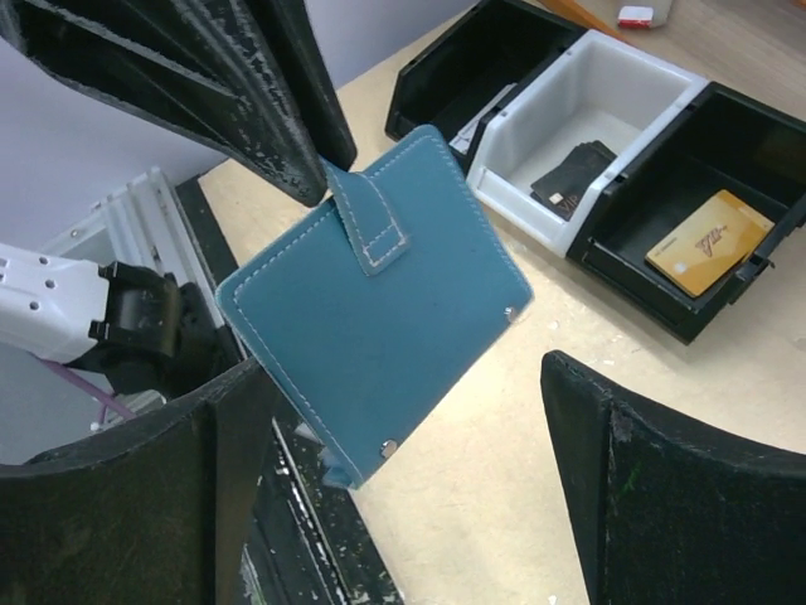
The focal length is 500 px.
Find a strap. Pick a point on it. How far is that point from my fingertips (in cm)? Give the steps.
Where the fingertips would meet: pixel (407, 361), depth ~ 15.0 cm
Strap: pixel (379, 242), depth ~ 15.5 cm
Ahead = object depth - fingertip depth = 15.5 - 15.0 = 0.5 cm
Right of the fingertips ~ -0.9 cm
Down from the fingertips ~ -3.7 cm
Distance = sqrt(ahead**2 + right**2 + down**2) = sqrt(0.5**2 + (-0.9)**2 + (-3.7)**2) = 3.8 cm
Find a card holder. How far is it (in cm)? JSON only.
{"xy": [368, 309], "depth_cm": 15.3}
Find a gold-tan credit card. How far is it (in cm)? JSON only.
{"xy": [723, 232], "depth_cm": 42.0}
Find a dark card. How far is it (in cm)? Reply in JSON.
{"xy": [561, 188], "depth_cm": 47.7}
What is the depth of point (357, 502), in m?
0.41
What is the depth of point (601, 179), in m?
0.39
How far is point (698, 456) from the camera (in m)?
0.07
